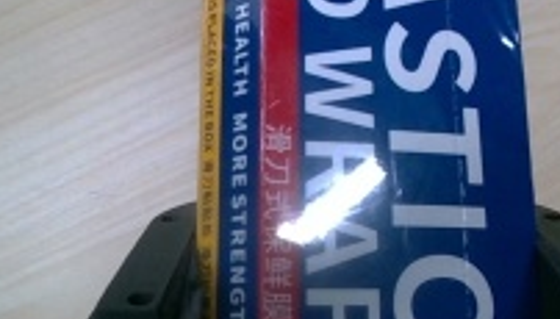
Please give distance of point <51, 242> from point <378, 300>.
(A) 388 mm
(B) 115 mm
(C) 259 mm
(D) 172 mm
(D)
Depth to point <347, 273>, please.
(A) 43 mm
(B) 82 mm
(B)
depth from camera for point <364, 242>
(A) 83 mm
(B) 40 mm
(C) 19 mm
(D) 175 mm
(A)
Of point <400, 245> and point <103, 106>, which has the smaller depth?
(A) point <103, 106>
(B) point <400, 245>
(B)
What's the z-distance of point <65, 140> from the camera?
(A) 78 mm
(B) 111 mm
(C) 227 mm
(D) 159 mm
(C)
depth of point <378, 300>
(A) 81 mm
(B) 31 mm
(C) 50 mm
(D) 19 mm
(A)
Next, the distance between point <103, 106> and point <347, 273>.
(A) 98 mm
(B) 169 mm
(B)
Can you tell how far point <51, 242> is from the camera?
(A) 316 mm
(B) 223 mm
(B)
